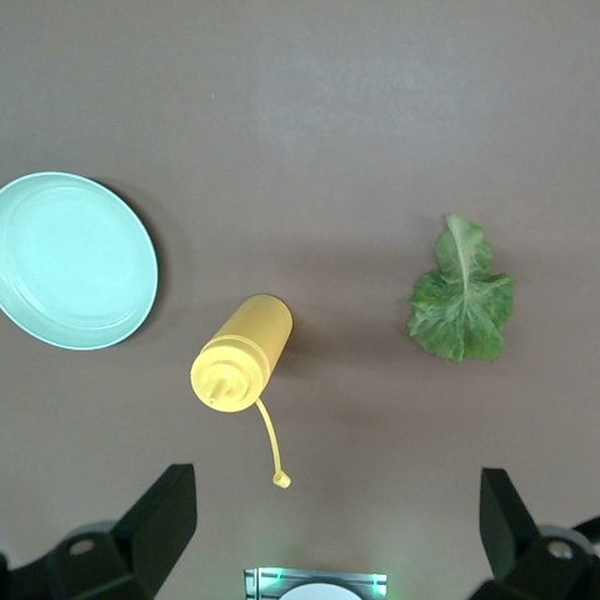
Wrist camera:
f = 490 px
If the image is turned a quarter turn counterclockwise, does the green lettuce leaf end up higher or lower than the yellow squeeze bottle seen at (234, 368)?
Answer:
higher
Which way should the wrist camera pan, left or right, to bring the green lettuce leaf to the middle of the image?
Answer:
right
